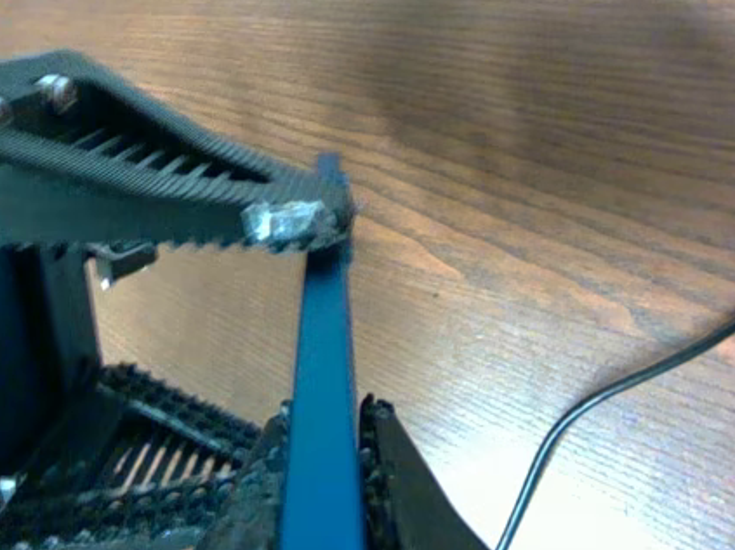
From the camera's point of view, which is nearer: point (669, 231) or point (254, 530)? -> Point (254, 530)
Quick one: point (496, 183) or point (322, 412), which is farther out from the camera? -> Point (496, 183)
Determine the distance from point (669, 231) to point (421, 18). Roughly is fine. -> About 19 cm
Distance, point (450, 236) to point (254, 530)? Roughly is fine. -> About 26 cm
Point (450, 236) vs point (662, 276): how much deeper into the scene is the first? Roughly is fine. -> About 5 cm
